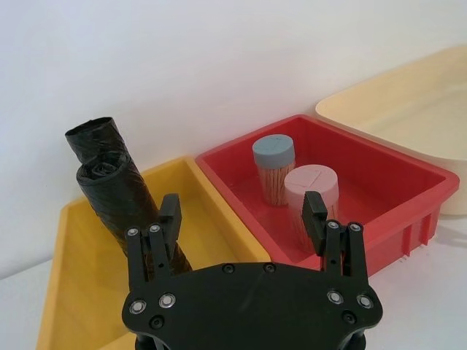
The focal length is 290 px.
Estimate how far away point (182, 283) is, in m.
0.112
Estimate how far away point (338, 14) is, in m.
0.422
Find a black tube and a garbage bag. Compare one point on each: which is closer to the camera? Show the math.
Black tube: at (91, 138), depth ≈ 28.0 cm
Garbage bag: at (117, 197), depth ≈ 20.7 cm
Compare the depths: 20.7 < 28.0
Closer: garbage bag
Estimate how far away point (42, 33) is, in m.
0.290
